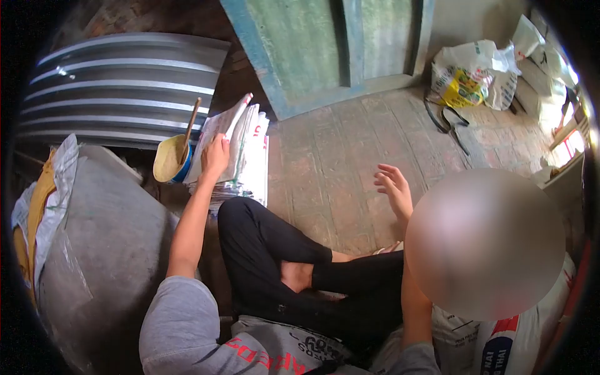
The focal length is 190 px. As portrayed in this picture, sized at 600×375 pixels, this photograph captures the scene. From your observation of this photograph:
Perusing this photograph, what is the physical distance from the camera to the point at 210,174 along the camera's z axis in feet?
1.451

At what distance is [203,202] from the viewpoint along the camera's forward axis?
410 millimetres

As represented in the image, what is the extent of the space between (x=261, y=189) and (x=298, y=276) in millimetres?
358

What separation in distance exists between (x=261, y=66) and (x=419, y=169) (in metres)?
0.696

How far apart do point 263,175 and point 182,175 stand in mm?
336

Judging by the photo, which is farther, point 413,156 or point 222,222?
point 413,156

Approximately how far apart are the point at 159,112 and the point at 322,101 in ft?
2.481

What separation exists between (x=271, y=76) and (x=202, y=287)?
685 mm

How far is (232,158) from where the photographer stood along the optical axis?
1.953 ft

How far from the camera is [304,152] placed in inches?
30.31

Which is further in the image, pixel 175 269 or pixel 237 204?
pixel 237 204

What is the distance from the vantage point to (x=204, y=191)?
0.415m

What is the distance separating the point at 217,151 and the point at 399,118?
2.446 feet

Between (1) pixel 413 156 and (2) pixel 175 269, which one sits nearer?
(2) pixel 175 269

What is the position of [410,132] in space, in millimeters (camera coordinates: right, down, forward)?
(458, -253, 706)

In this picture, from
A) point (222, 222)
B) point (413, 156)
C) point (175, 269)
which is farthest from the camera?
point (413, 156)

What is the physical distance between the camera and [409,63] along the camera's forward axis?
655 millimetres

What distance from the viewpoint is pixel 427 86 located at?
73.0 centimetres

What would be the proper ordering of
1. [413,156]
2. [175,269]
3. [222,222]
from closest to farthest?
1. [175,269]
2. [222,222]
3. [413,156]

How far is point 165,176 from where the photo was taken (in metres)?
0.710

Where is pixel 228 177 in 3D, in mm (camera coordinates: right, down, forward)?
(-232, -43, 561)

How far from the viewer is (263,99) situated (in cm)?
84.4

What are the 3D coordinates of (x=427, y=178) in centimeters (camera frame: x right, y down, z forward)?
(47.1, -5.0, 62.3)
